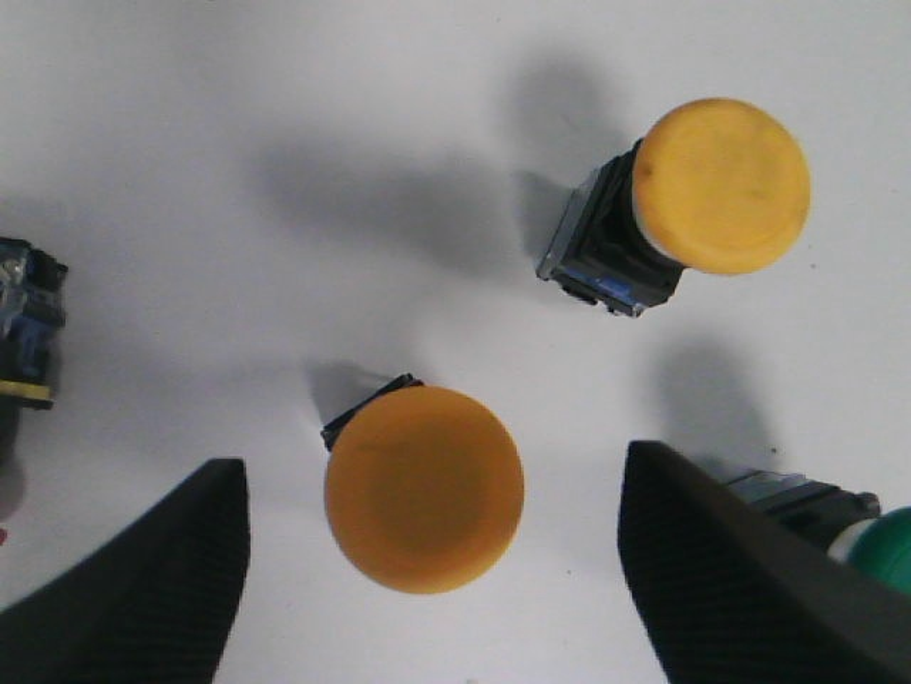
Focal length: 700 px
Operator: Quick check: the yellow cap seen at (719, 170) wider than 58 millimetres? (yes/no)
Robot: No
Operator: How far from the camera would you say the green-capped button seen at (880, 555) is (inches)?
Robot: 5.8 inches
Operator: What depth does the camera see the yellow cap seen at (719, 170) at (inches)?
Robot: 6.0 inches
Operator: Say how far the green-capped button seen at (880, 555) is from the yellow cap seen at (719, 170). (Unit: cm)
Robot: 8.7 centimetres
